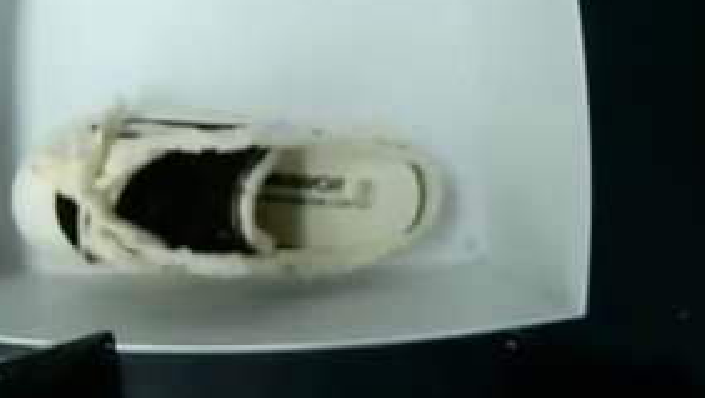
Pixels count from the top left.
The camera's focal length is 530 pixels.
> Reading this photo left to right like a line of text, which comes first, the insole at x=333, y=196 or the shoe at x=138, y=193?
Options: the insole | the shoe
the shoe
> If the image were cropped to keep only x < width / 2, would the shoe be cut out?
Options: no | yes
no
